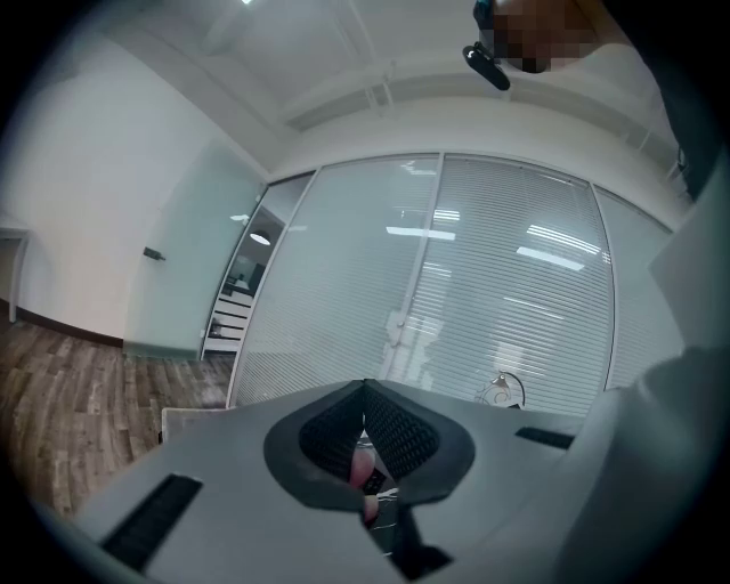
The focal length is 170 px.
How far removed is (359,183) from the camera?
113.8 centimetres

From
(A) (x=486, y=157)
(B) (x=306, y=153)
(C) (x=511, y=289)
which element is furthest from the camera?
(B) (x=306, y=153)

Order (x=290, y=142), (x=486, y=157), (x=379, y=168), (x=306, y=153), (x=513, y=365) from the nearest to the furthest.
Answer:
1. (x=513, y=365)
2. (x=486, y=157)
3. (x=379, y=168)
4. (x=306, y=153)
5. (x=290, y=142)

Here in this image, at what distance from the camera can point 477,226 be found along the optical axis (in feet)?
2.489

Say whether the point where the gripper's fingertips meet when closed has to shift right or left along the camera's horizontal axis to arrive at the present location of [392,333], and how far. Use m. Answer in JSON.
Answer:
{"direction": "right", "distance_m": 0.121}

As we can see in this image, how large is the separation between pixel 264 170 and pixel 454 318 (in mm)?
2545

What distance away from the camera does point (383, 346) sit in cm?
78.7

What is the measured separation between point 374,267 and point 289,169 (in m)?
1.738

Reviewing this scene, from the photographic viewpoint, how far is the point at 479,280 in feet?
2.293

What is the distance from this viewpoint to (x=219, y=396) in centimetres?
118.9

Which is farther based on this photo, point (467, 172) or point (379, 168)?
point (379, 168)

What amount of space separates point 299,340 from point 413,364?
66.1cm

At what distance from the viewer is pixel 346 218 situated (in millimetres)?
1088

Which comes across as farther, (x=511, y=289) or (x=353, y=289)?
(x=353, y=289)

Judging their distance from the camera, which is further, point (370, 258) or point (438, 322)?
point (370, 258)

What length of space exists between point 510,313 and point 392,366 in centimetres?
57.3

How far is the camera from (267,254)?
2258 millimetres

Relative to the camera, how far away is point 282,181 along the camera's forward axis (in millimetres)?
1729

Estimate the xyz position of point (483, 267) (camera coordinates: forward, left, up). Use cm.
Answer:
(70.6, -54.6, 11.5)

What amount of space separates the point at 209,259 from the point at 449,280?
7.295ft

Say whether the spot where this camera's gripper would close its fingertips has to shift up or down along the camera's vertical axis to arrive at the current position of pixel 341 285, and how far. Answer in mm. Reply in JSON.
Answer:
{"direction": "up", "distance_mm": 90}

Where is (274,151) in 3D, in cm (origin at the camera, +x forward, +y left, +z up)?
(175.9, 120.9, 188.5)

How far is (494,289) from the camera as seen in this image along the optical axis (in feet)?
2.175

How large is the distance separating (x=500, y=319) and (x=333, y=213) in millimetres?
1167

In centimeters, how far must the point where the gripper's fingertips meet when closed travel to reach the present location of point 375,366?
72.9

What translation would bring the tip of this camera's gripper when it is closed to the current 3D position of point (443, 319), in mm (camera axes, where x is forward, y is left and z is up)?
(609, -336, -69)

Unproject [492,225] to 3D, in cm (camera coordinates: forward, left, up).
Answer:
(73.0, -64.6, 34.2)
